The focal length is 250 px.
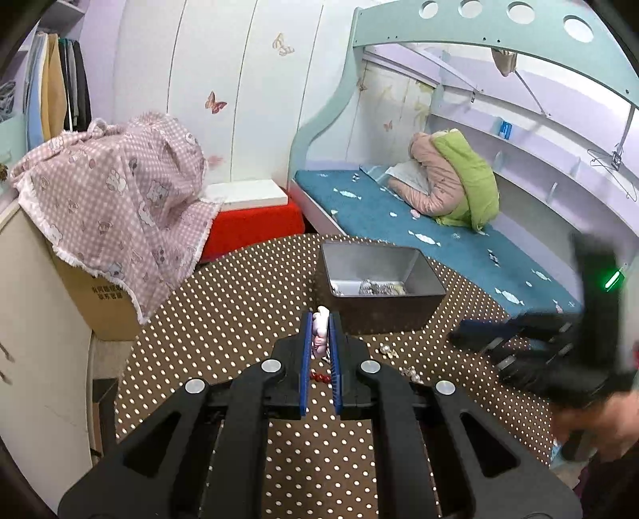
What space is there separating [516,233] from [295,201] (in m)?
1.527

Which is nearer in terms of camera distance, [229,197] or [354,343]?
[354,343]

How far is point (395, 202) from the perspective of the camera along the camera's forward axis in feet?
4.555

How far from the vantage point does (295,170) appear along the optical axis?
4.957 feet

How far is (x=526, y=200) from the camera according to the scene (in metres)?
1.160

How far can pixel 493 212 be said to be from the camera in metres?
1.184

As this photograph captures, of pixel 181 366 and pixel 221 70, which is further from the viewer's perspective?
pixel 221 70

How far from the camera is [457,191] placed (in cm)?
115.8

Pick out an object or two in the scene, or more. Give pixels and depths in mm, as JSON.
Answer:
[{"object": "polka-dot table", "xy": [223, 319], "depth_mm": 261}, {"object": "pink earring", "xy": [319, 331], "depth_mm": 114}]

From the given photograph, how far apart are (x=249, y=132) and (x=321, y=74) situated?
1.886ft

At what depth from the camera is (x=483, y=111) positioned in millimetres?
1263

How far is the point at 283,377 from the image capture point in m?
0.076

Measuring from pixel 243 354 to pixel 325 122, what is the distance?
1508 mm

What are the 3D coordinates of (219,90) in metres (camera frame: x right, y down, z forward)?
(-0.544, -0.904, 1.017)

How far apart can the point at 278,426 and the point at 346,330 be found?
129mm

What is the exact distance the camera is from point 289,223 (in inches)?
53.21

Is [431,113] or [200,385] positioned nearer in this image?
[200,385]

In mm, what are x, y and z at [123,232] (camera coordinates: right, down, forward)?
(-576, -71, 548)
